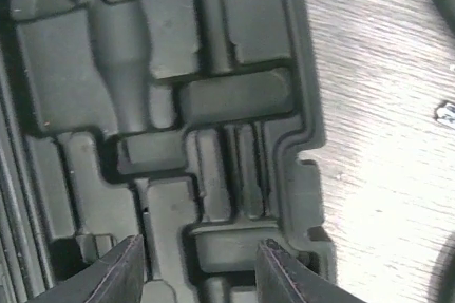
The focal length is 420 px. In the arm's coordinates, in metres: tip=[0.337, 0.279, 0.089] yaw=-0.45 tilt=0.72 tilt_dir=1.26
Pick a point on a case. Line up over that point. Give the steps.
Case: pixel (157, 117)
Where the gripper would land: (211, 216)
Gap right in the picture ≈ -0.026 m
Gap up in the picture ≈ 0.046 m
Picture right, in the arm's axes = (cos(yaw), sin(yaw)) = (cos(-0.45), sin(-0.45)) = (0.900, -0.435)
Picture up, in the arm's axes = (-sin(yaw), cos(yaw)) = (0.435, 0.900)
Move = gap right * picture right + gap up * picture up = -0.026 * (0.900, -0.435) + 0.046 * (0.435, 0.900) = (-0.003, 0.053) m
Goal = tip + move = (0.337, 0.279) + (-0.003, 0.053) = (0.334, 0.332) m
Distance to move = sqrt((-0.003)^2 + 0.053^2) = 0.053 m
Lined up before the move (within 0.02 m)? 0.053 >= 0.02, so no
